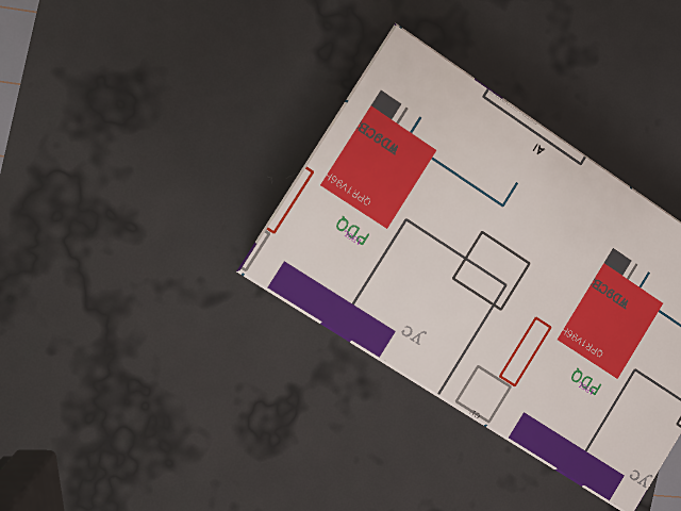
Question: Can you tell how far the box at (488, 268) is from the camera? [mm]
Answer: 179 millimetres

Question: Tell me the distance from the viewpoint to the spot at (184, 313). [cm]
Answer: 20.8 centimetres

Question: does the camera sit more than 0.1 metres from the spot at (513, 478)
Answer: Yep

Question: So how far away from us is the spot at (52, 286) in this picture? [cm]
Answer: 20.3 centimetres

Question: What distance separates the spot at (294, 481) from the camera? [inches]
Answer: 8.4 inches

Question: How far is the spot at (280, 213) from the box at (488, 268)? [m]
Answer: 0.064 metres

